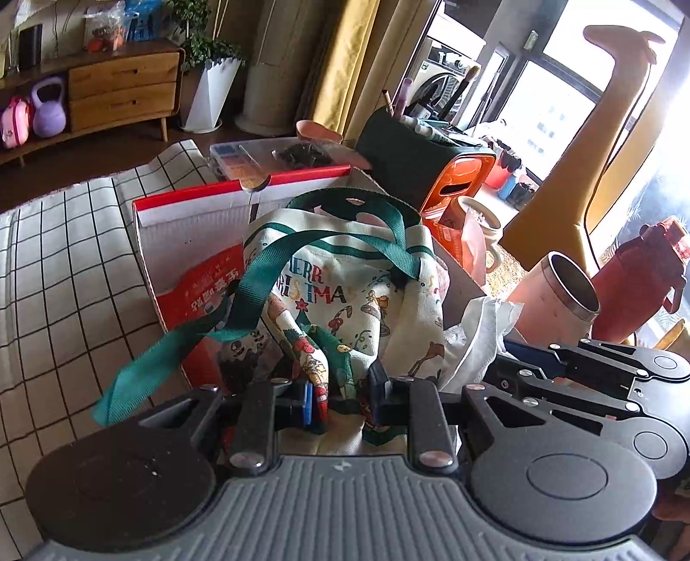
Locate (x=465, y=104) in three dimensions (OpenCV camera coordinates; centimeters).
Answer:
(91.0, -135.1, 199.0)

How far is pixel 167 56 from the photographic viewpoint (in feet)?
3.123

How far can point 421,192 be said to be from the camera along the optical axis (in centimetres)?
39.2

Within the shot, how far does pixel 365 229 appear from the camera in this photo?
177mm

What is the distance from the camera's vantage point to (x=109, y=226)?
29.9 centimetres

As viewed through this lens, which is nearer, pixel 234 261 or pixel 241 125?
pixel 234 261

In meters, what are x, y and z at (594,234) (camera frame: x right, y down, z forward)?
(0.879, -0.184, 0.863)

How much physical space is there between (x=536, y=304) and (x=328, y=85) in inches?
54.59

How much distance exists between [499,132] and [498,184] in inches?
20.51

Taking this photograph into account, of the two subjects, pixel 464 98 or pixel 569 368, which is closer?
pixel 569 368

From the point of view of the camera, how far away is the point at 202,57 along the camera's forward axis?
41.09 inches

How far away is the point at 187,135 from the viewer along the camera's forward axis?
53.82 inches

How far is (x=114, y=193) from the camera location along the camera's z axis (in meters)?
0.337

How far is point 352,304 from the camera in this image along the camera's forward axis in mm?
156

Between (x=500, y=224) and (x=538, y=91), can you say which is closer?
(x=500, y=224)

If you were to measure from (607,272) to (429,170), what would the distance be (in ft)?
0.891

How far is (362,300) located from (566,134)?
2829 millimetres
